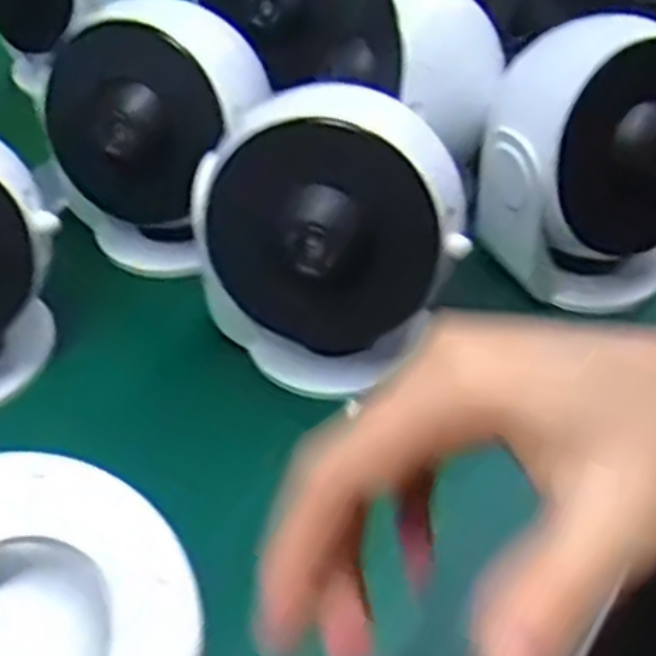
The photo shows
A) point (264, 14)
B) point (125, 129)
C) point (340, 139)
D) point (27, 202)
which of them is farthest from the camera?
point (264, 14)

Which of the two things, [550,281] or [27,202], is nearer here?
[27,202]

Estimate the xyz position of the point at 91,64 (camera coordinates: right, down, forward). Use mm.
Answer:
(-107, -120, 425)

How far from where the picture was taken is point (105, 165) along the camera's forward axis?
443 mm

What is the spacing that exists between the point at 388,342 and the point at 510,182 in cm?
8.9

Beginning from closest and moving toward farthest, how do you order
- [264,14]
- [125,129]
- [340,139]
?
[340,139] → [125,129] → [264,14]

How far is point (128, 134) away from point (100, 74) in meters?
0.029

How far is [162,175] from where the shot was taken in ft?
1.434

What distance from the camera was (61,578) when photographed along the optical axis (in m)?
0.234

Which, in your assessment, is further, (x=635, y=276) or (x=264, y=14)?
(x=264, y=14)

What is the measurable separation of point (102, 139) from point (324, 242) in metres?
0.138

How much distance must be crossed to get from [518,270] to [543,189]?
2.17 inches

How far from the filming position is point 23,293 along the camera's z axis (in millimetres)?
401

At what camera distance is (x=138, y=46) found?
41.5cm

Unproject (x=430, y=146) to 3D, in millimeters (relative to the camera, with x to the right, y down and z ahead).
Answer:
(42, -74, 376)

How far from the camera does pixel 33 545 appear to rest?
0.761 feet

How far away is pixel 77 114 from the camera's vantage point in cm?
43.5

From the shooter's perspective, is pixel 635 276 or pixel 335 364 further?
pixel 635 276

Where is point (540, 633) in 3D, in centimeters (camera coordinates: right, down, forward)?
(3.7, 5.4, 16.6)

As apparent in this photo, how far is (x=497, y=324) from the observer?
227 mm

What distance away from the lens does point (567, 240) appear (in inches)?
16.44

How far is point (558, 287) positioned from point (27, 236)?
240 millimetres

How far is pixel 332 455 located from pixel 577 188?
23.7 centimetres
